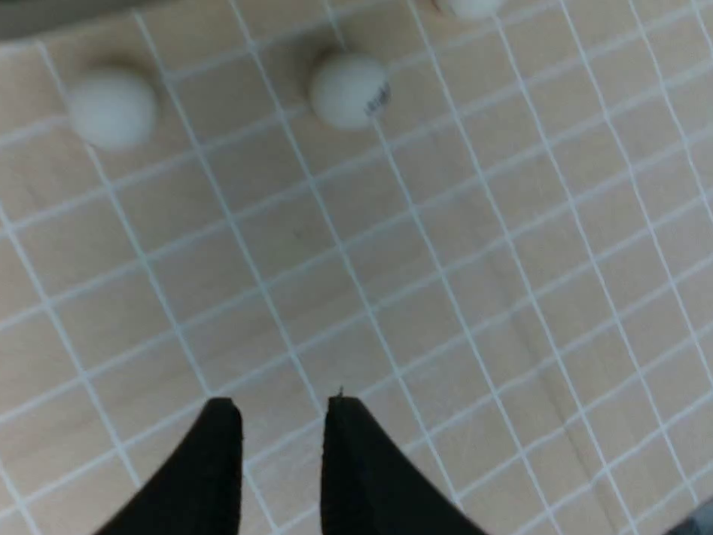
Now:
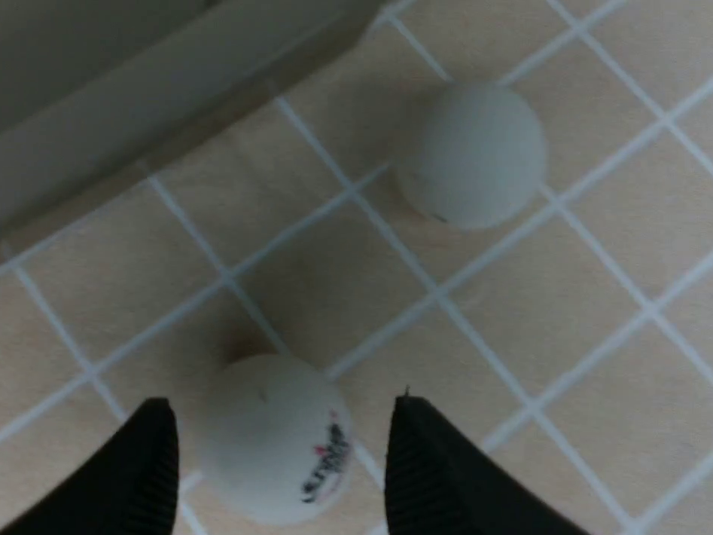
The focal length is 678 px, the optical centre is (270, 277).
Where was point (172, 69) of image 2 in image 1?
out of view
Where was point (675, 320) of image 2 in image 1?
[526, 92]
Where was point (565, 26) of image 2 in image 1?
out of view
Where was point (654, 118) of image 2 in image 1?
out of view
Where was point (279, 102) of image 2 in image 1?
out of view
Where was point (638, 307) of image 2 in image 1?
[511, 81]
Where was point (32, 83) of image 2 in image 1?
out of view
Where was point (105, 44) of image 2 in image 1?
out of view
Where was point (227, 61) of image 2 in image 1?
out of view
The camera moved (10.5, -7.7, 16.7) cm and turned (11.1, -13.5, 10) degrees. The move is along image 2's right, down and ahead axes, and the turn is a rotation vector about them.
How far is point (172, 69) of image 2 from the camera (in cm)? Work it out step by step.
Same point in image 1: out of view, so can't triangulate
Depth: about 11.3 cm
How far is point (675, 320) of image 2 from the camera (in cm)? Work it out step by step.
Same point in image 1: (526, 92)
Lens distortion: small
Without the rotation = (526, 92) rotated by (-11.1, 13.5, -10) degrees = (684, 155)
Shift in y = 155 - 320 = -165 px
Pixels from centre = 155 - 277 = -122 px
Depth = (focal length * move down - pixels from centre * move ahead) / shift = (678 * (-7.7) - (-122) * 16.7) / (-165) = (-5220.6 - (-2037.4)) / (-165) = -3183.2 / (-165) = 19.3 cm
